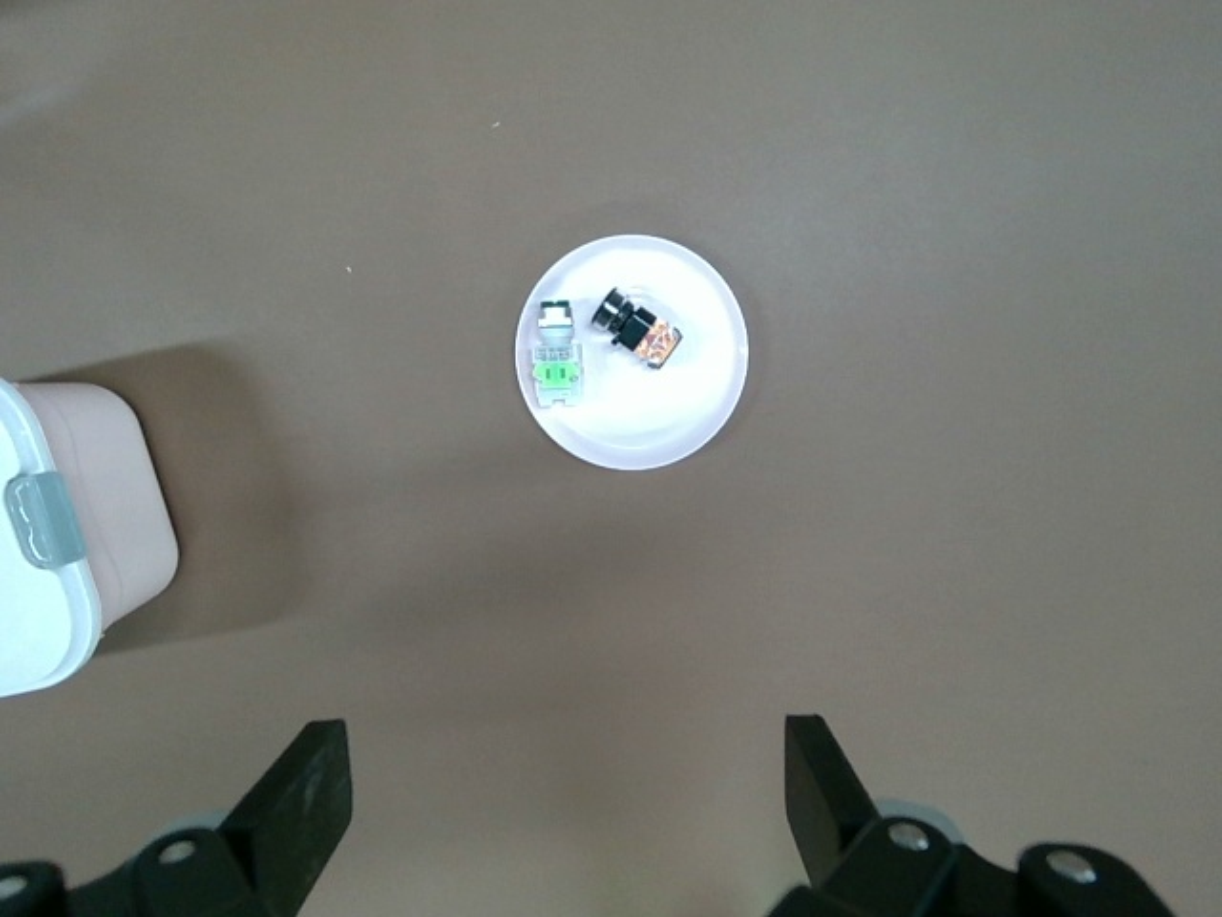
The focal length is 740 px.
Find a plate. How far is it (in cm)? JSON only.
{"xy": [638, 419], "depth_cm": 60.6}
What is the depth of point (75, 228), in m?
0.618
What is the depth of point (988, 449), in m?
0.590
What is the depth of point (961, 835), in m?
0.651
